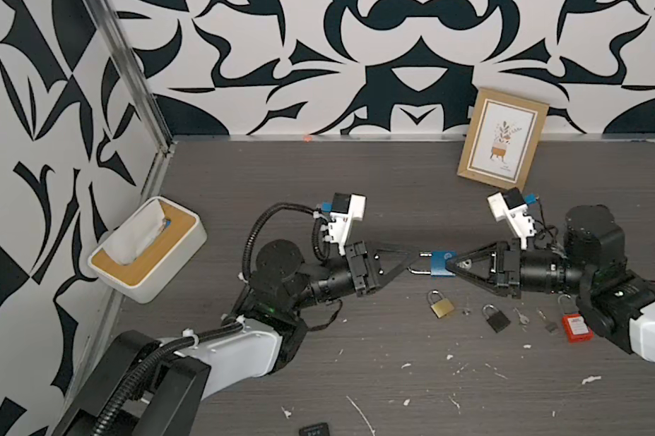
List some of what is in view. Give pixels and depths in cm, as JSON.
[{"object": "blue padlock", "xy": [442, 263], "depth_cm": 74.8}, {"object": "brass padlock", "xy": [443, 307], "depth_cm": 97.5}, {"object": "wooden picture frame", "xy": [503, 136], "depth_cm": 111.7}]
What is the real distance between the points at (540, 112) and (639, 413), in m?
0.571
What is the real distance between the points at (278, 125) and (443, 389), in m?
0.702
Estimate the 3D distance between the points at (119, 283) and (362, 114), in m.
0.613
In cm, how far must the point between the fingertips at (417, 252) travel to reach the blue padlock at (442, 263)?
3.9
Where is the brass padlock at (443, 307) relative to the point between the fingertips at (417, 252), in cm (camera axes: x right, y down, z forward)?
5.6, 12.3, 21.3
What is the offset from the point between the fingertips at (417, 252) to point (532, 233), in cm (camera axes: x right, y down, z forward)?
15.7, -2.9, -2.3
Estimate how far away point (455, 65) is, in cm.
116.1
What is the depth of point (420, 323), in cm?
95.3
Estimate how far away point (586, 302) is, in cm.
64.3
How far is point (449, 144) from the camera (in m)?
1.267
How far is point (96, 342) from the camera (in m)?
0.976
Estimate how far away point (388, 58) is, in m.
1.125
